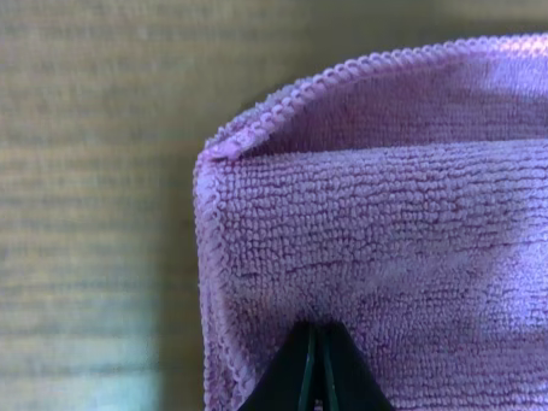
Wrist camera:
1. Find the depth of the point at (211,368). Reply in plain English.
In this image, the depth of the point at (211,368) is roughly 9.2 cm.
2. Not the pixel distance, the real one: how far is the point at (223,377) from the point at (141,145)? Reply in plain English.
Measured point to point, the point at (223,377) and the point at (141,145) are 6.0 cm apart.
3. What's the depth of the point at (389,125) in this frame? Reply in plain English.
Seen from the camera, the point at (389,125) lies at a depth of 9.3 cm.
